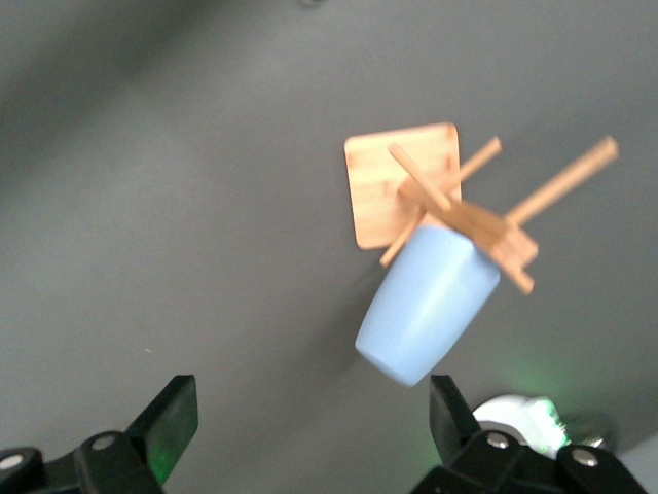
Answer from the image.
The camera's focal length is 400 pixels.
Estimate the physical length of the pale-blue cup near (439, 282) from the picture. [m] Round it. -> 0.11
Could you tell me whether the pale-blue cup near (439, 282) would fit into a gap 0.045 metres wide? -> Nope.
